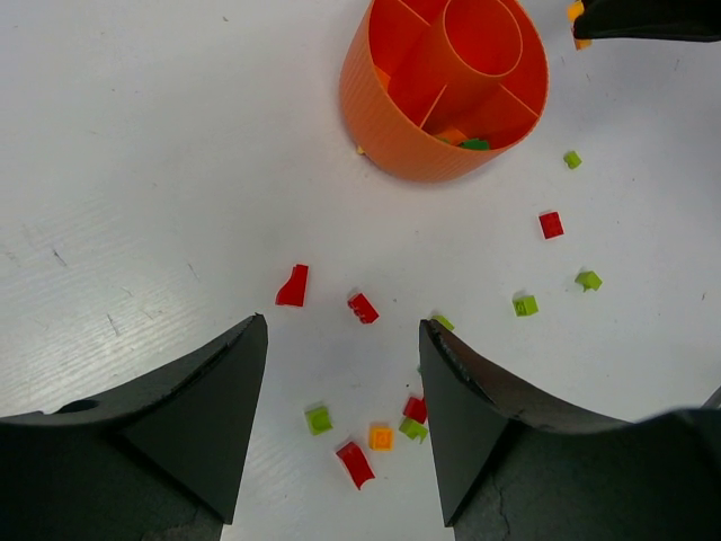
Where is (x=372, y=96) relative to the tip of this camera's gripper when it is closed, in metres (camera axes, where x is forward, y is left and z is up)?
(0.153, -0.015, 0.139)

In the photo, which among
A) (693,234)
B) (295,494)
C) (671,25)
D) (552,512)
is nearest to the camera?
(552,512)

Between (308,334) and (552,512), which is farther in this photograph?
(308,334)

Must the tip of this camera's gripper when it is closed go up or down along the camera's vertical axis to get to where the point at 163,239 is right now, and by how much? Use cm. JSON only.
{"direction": "up", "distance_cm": 4.2}

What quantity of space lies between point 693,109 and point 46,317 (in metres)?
0.700

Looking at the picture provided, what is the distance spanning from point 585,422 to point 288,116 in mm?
347

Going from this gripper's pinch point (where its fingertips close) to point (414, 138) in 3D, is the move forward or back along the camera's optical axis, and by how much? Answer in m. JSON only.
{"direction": "forward", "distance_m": 0.152}

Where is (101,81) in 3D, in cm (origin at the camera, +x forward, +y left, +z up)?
(32.1, 18.9, 14.1)

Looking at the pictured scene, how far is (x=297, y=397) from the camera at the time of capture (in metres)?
0.337

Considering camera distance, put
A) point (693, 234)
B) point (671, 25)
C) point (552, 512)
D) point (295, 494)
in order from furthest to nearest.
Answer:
point (693, 234)
point (295, 494)
point (671, 25)
point (552, 512)

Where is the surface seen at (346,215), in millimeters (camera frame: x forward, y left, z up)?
(369, 11, 48)

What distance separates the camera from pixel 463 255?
0.400m

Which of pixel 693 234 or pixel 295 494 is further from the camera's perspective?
pixel 693 234

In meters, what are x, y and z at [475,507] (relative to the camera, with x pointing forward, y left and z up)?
(0.079, -0.021, -0.042)

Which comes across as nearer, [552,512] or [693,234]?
[552,512]

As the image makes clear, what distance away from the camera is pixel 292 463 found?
1.079ft

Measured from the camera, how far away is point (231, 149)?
1.133 feet

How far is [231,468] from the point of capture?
0.365 feet

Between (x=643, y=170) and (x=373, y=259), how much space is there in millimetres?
347

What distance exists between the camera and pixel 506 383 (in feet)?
0.294

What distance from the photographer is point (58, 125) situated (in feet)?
1.010

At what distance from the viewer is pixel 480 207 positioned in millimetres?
413

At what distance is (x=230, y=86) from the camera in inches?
13.83

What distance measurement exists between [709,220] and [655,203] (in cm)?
8.6

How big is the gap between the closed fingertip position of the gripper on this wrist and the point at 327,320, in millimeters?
204

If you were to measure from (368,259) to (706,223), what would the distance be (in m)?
0.428

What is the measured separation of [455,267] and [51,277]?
31.2 centimetres
